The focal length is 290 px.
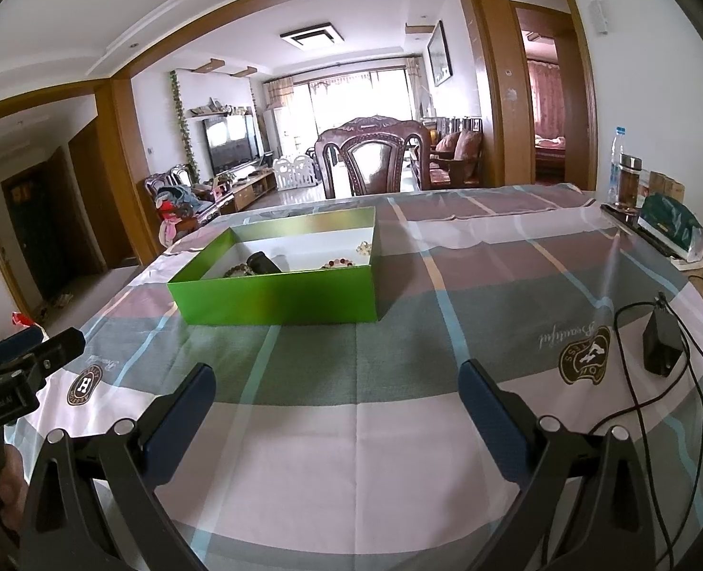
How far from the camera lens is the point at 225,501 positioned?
0.164 metres

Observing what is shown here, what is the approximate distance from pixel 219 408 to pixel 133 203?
11.080 feet

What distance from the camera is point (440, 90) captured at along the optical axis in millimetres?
3710

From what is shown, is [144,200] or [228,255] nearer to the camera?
[228,255]

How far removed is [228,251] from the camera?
1.630 feet

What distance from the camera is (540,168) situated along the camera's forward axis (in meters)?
2.837

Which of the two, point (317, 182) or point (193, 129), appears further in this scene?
point (317, 182)

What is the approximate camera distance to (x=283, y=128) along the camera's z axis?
5.360 meters

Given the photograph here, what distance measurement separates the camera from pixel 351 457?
0.644ft

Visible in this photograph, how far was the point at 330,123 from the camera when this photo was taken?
17.402ft

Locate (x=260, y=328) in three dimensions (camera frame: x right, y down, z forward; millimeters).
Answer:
(-113, 53, 351)

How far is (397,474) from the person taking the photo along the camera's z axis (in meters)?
0.179

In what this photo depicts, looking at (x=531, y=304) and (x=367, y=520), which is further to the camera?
(x=531, y=304)

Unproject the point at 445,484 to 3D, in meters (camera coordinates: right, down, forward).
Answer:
(0.068, 0.140, 0.164)

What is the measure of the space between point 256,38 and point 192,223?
276.5 centimetres

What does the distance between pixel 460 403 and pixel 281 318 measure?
0.732ft

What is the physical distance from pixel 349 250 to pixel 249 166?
497.9 cm
